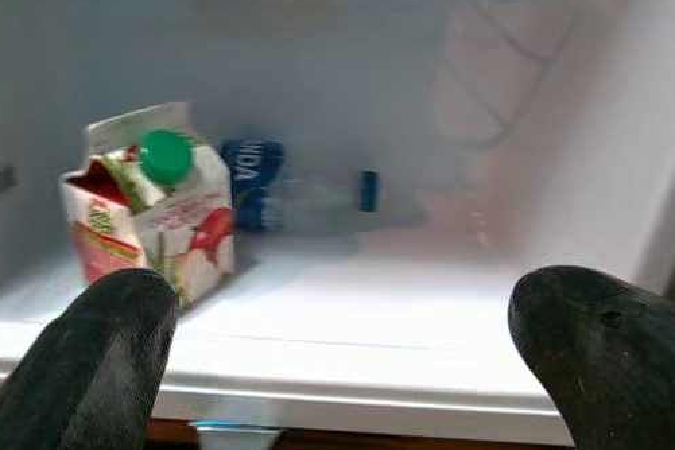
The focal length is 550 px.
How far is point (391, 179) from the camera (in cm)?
42.0
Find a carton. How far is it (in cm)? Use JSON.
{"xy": [151, 216], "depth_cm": 28.2}
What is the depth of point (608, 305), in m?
0.077
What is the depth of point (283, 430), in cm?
28.6
